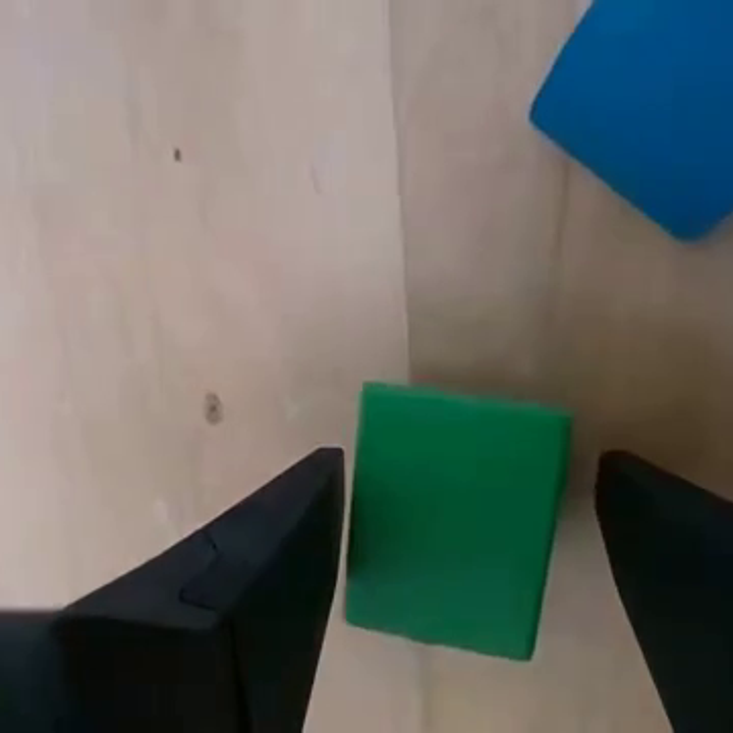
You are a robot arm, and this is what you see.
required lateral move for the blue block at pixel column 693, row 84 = right
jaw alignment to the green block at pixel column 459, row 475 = left 4 millimeters; up 11 millimeters
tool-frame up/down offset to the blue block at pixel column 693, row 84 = up 61 millimeters
